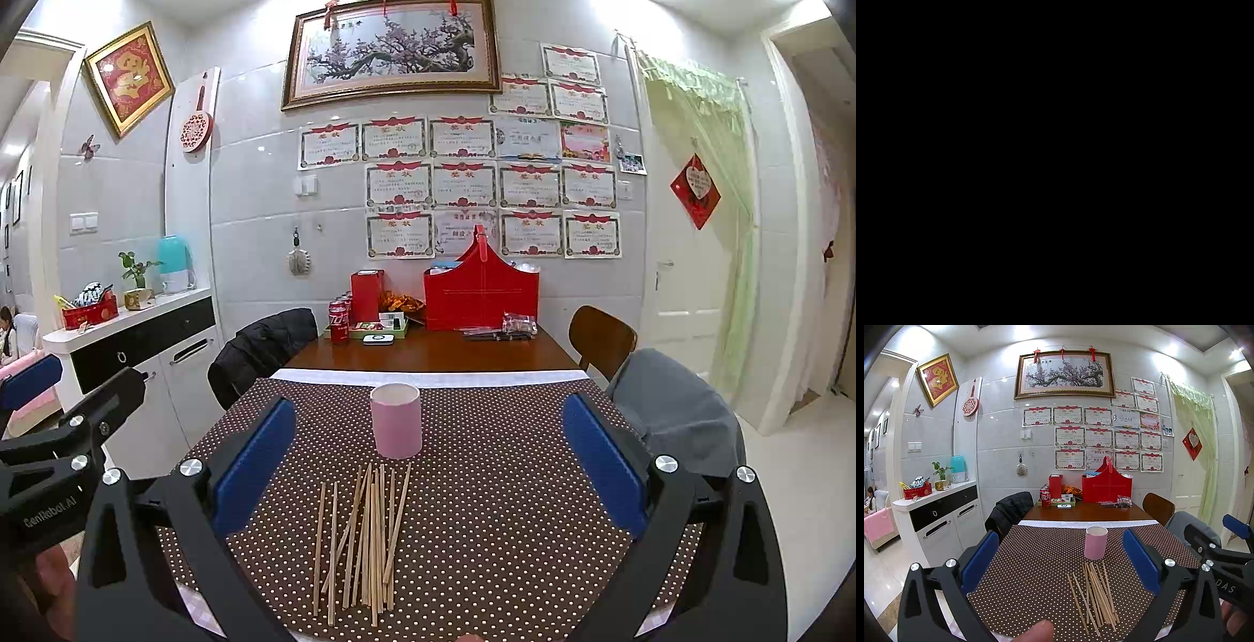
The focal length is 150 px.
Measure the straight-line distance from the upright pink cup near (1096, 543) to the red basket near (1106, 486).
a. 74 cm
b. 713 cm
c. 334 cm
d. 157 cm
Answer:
a
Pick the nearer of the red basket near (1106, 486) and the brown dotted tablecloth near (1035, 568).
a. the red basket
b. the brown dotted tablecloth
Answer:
b
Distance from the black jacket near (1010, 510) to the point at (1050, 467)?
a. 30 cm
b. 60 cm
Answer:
b
